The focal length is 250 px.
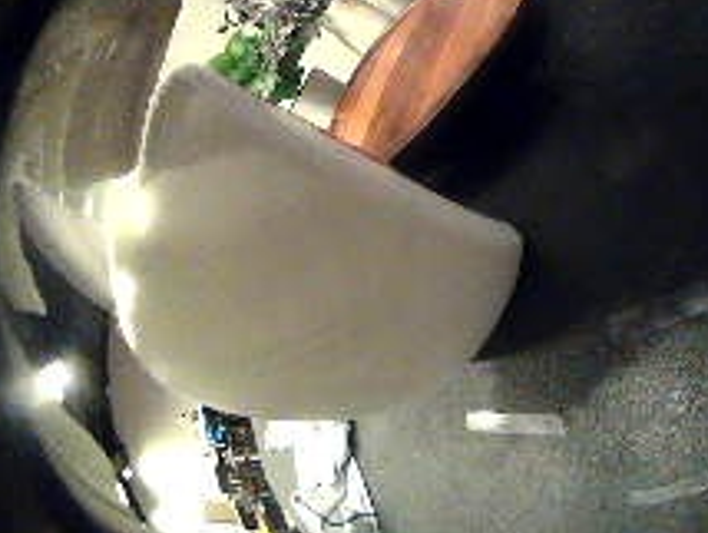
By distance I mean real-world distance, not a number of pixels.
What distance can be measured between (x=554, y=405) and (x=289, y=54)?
475 millimetres

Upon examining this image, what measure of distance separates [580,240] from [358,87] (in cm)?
28.2

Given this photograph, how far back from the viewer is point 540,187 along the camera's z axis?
0.291ft

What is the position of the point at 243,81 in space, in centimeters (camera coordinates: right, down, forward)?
(-17.3, -23.7, 28.9)

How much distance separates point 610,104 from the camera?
2.19 inches

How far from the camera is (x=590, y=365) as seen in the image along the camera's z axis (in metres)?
0.061

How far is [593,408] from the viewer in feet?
0.185

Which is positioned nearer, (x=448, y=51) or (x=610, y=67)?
(x=610, y=67)

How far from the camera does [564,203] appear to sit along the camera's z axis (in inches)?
3.07

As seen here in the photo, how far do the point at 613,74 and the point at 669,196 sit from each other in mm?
74

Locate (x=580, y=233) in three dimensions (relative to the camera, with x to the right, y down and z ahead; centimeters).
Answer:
(8.9, -1.2, 7.1)

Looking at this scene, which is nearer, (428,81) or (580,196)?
(580,196)

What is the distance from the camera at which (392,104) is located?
6.44 inches

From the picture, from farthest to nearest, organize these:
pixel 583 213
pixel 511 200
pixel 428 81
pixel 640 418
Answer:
1. pixel 428 81
2. pixel 511 200
3. pixel 583 213
4. pixel 640 418

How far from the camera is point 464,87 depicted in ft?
0.304

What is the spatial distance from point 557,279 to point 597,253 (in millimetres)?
20

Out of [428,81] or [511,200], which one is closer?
[511,200]

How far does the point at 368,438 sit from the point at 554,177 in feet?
0.723

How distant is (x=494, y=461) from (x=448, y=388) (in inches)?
1.78

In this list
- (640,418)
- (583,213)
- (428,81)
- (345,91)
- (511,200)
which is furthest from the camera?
(345,91)

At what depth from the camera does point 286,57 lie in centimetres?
30.6

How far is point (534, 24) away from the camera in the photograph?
9.3 cm

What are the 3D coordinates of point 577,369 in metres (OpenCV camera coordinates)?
(0.080, 0.044, 0.066)
